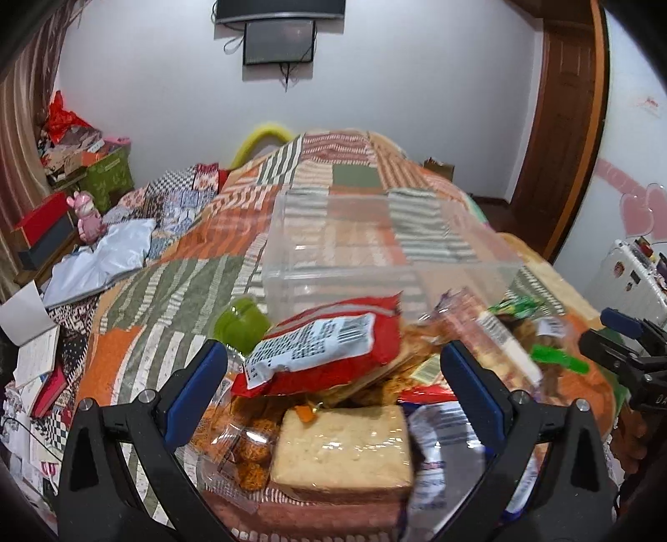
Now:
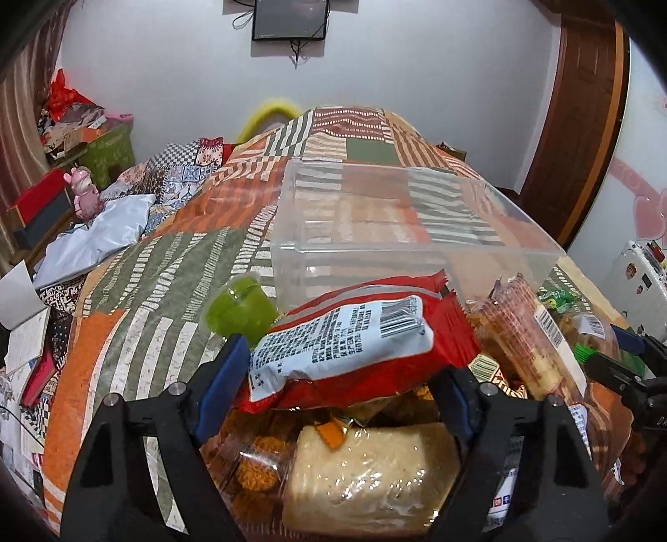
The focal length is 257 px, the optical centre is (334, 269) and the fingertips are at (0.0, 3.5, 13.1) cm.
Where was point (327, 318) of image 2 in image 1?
[304, 329]
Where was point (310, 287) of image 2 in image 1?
[297, 303]
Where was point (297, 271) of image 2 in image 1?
[286, 291]
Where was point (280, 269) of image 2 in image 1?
[270, 290]
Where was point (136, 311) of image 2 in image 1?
[152, 327]
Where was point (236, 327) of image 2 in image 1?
[237, 337]
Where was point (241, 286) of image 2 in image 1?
[241, 305]
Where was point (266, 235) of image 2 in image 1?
[260, 260]
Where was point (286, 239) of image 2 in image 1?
[275, 265]
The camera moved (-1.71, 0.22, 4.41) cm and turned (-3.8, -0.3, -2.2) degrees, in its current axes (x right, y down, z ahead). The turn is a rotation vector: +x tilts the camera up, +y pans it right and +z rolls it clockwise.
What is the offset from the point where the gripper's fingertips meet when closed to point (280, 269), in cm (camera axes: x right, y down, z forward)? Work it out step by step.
In image 1: (270, 290)
Lens distortion: small
With the camera's turn undone = (270, 290) rotated by (3.8, 0.3, 2.2) degrees = (271, 270)
Parallax in x = 271 − 280 = -9 px, too small to triangulate
Estimated depth ≈ 15.4 cm
Right of the camera = (x − centre x) × depth / focal length = (280 − 334) × 15.4 / 257 = -3.2 cm
Down from the camera = (y − centre y) × depth / focal length = (269 − 269) × 15.4 / 257 = 0.0 cm
From the fingertips = (right, down, depth) − fingertips = (-3.2, 0.0, 15.4) − (0.0, 3.5, 13.1) = (-3.2, -3.5, 2.3) cm
Would closing now pinch that exact spot? no
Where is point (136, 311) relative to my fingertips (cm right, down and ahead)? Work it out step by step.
In image 1: (152, 327)
Lens distortion: too large to triangulate
Estimated depth ≈ 16.5 cm
Right of the camera ≈ -16.5 cm
Down from the camera ≈ 3.5 cm
From the fingertips = (right, down, depth) − fingertips = (-16.5, 3.5, 16.5) − (0.0, 3.5, 13.1) = (-16.5, 0.0, 3.4) cm
Would closing now pinch that exact spot? no
